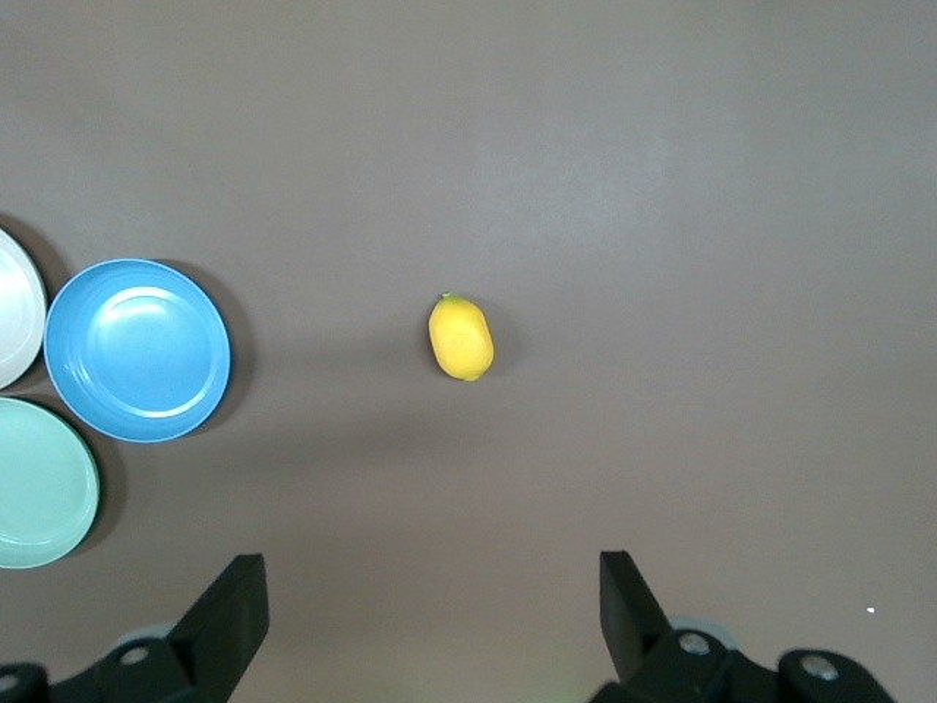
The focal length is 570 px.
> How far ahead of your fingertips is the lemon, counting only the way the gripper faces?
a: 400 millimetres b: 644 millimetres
a
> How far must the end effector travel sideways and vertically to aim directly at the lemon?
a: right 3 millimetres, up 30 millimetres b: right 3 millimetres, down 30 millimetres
a
